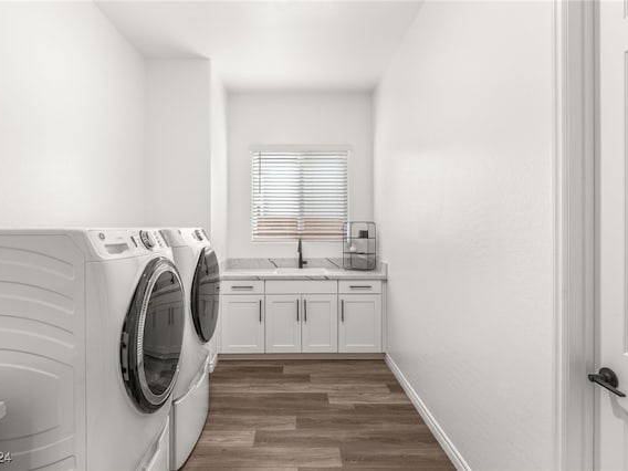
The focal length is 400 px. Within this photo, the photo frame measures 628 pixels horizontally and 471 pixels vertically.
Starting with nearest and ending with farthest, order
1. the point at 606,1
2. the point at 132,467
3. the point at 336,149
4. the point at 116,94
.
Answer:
the point at 606,1
the point at 132,467
the point at 116,94
the point at 336,149

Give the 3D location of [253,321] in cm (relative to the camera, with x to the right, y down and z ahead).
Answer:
(-55, 78, 359)

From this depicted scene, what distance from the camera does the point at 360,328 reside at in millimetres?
3646

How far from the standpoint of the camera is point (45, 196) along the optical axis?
2.01 m

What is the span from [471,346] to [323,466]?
37.9 inches

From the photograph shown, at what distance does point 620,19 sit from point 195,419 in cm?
244

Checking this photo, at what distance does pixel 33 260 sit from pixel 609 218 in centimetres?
169

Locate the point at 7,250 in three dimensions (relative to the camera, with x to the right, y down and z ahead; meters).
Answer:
(-0.94, 0.05, 1.19)

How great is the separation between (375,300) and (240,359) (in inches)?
53.5

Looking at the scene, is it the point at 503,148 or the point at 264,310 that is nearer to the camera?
the point at 503,148

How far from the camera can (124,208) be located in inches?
116

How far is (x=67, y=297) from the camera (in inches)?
46.6

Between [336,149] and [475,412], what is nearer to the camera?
[475,412]

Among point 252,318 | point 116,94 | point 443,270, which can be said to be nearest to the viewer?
point 443,270

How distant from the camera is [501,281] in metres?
1.57

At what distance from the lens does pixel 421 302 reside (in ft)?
8.49

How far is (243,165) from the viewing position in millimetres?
4203

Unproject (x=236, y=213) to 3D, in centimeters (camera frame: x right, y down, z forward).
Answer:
(-83, -23, 421)

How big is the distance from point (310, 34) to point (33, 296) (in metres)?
2.52

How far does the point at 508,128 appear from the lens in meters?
1.51

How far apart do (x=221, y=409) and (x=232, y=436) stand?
0.37m

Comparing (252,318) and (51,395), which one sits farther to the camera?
(252,318)

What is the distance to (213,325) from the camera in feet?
8.08
